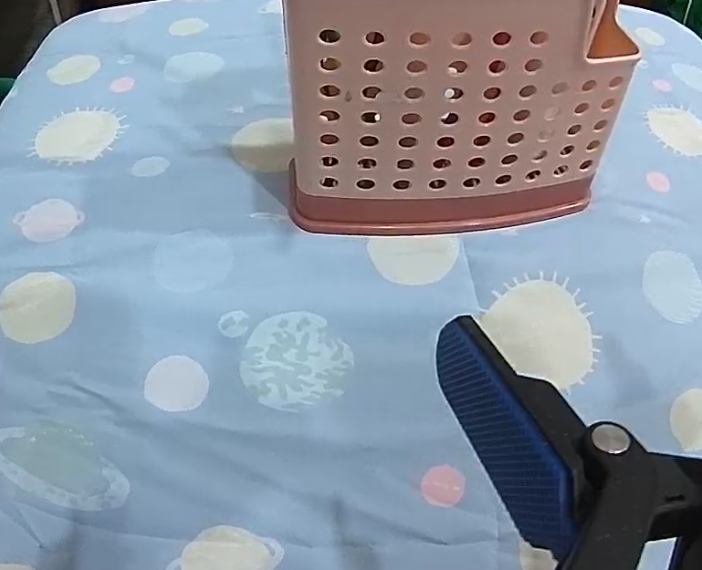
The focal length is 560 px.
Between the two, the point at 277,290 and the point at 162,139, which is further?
the point at 162,139

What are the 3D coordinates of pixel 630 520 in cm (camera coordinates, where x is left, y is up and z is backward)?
(-4.0, -3.3, -6.5)

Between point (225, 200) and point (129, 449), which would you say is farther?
point (225, 200)

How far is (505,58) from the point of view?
22.5 cm

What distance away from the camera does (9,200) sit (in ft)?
0.98

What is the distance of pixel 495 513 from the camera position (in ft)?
0.73

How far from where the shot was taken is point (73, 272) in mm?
274

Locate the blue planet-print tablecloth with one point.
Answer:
[211, 447]

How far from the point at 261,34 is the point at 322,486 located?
0.36 metres

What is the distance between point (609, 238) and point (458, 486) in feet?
0.56

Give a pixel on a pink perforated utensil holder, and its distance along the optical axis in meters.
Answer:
[448,91], 0.241 meters

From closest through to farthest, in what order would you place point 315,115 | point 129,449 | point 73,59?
1. point 129,449
2. point 315,115
3. point 73,59

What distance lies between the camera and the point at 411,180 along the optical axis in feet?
0.92

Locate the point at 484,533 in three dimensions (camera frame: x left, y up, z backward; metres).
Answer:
(-0.061, -0.106, -0.217)

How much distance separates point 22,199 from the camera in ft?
0.98

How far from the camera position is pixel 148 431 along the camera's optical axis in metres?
0.23

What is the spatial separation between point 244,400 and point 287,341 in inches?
1.40

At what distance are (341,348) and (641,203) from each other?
21.4cm

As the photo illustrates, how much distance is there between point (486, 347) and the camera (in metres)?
0.11
